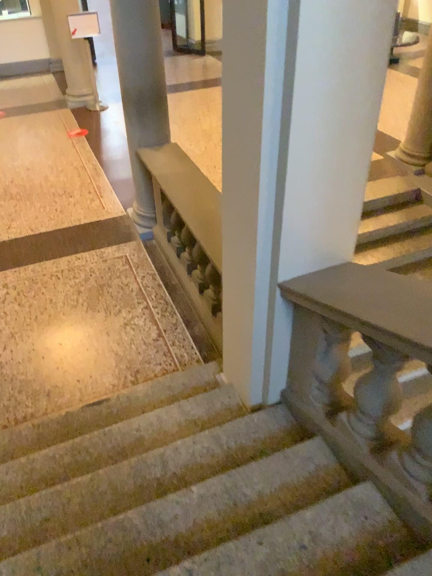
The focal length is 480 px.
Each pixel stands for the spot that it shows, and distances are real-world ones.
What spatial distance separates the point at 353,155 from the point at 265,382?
1.22 meters

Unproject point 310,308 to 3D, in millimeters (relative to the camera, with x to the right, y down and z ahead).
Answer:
(359, 99, 1794)

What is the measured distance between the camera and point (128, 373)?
10.8ft

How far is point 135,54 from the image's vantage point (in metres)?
3.84

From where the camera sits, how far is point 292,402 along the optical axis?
2.36 meters

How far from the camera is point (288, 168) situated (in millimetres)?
1740

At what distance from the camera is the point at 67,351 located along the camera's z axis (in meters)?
3.48

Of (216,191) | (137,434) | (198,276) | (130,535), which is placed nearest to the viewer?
(130,535)

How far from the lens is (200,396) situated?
285 cm

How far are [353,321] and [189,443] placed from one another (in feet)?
3.90

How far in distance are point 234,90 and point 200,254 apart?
75.1 inches

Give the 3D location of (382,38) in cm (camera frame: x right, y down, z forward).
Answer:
(56, -82, 160)

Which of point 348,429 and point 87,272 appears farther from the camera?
point 87,272

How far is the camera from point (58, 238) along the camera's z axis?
15.1 feet

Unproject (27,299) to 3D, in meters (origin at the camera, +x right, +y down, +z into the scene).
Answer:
(-1.56, 0.14, 3.95)

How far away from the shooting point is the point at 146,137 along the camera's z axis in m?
4.18

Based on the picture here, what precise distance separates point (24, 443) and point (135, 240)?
2.38 metres

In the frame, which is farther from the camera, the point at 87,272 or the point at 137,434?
the point at 87,272

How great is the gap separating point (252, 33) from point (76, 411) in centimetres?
231

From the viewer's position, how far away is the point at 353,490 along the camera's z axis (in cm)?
188

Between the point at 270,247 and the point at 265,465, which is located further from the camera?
the point at 265,465

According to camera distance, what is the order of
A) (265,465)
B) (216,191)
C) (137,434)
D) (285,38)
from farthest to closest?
(216,191), (137,434), (265,465), (285,38)

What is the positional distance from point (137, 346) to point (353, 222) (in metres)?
2.07
